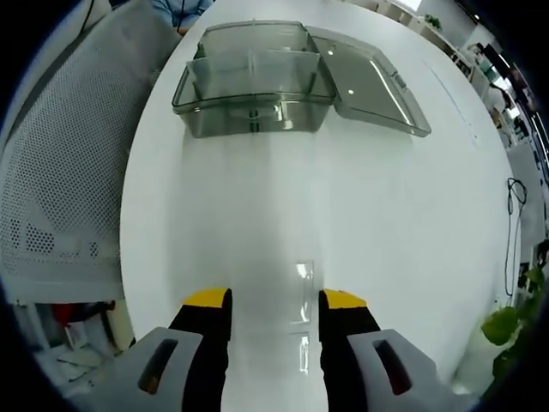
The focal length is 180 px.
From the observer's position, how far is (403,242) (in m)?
0.131

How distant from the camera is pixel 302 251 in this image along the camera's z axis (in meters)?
0.127

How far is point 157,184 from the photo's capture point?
0.435 ft

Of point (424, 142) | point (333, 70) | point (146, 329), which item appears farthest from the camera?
point (424, 142)

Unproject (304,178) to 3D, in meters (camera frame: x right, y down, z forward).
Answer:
(0.023, -0.024, 0.138)

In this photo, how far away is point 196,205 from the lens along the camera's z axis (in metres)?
0.131

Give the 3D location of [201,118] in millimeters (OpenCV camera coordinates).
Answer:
(-54, -66, 112)

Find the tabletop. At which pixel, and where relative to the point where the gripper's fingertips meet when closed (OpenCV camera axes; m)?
(258, 215), offset (-0.016, -0.057, 0.006)

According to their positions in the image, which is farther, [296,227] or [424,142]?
[424,142]

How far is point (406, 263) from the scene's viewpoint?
0.127 m

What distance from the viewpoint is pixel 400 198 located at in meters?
0.138

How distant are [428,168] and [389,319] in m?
0.165

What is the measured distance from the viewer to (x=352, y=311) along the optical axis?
0.072m

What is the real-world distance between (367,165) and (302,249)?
94 mm

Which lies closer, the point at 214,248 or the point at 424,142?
the point at 214,248

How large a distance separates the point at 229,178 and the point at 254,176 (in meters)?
0.019

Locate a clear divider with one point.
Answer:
[303, 288]

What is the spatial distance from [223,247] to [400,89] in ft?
0.816

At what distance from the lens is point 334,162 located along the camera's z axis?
142 mm
